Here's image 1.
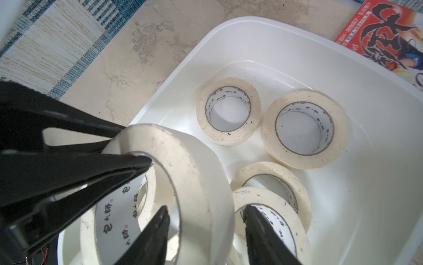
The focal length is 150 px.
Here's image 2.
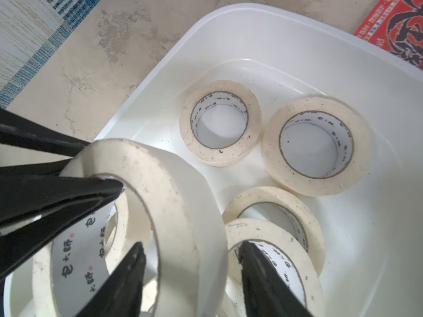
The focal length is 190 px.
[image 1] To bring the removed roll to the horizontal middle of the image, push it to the left.
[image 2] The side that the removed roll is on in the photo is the right.
